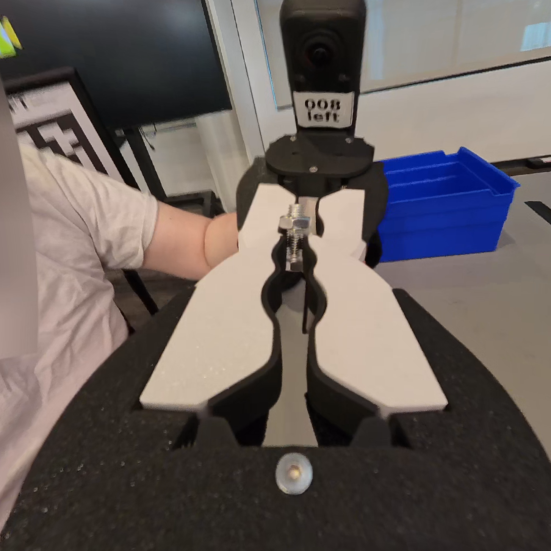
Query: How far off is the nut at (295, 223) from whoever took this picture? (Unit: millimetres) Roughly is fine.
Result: Somewhere near 136 mm.
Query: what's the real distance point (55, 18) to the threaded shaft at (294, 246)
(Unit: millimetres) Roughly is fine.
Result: Straight line: 1952 mm.
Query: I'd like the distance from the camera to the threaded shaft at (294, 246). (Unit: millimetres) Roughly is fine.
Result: The threaded shaft at (294, 246) sits about 136 mm away.
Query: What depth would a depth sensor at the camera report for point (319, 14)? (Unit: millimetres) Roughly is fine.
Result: I'd estimate 143 mm.
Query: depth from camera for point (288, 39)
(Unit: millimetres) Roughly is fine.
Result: 158 mm.
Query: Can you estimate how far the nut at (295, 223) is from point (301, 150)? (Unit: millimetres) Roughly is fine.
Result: Straight line: 95 mm.
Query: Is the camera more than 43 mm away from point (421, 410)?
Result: yes
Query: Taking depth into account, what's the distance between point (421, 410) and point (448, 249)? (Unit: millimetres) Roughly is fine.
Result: I get 437 mm.
